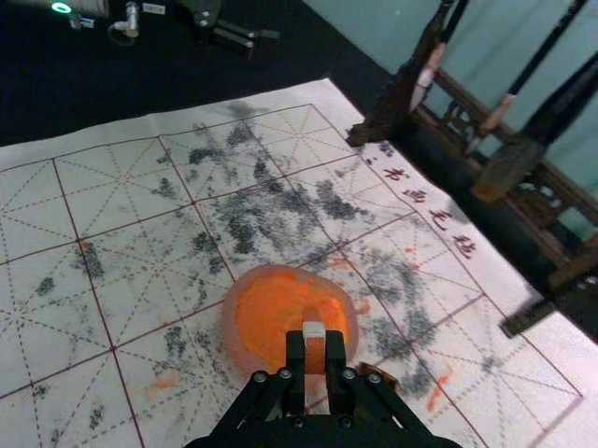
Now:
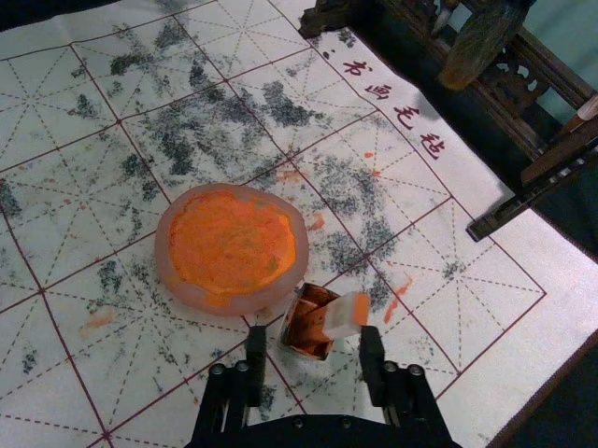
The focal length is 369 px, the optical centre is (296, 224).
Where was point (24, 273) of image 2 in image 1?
[100, 330]
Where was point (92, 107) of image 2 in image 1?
[172, 189]
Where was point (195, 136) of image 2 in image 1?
[257, 221]
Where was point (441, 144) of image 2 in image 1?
[472, 245]
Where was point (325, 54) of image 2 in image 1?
[368, 161]
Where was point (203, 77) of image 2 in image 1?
[265, 171]
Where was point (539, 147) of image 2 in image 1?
[565, 255]
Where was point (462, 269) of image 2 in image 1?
[498, 363]
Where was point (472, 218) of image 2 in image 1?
[504, 316]
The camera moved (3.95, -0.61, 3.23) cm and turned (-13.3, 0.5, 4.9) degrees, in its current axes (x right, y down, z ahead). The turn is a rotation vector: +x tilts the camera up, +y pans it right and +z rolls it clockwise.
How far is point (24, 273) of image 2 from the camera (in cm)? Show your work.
In image 1: (100, 330)
Lens distortion: small
Corrected for the turn = (100, 330) rotated by (13.3, -0.5, -4.9) degrees = (110, 258)
Parallax in x = 110 - 24 = 86 px
Pixels from centre = 110 - 296 = -186 px
Depth = (focal length * move right - pixels from centre * move ahead) / parallax = (369 * 3.95 - (-186) * 3.23) / 86 = (1457.55 - (-600.78)) / 86 = 2058.33 / 86 = 23.9 cm
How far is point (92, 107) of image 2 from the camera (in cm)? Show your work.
In image 1: (172, 189)
Lens distortion: small
Corrected for the turn = (172, 189) rotated by (13.3, -0.5, -4.9) degrees = (156, 111)
Parallax in x = 156 - 92 = 64 px
Pixels from centre = 156 - 296 = -140 px
Depth = (focal length * move right - pixels from centre * move ahead) / parallax = (369 * 3.95 - (-140) * 3.23) / 64 = (1457.55 - (-452.2)) / 64 = 1909.75 / 64 = 29.8 cm
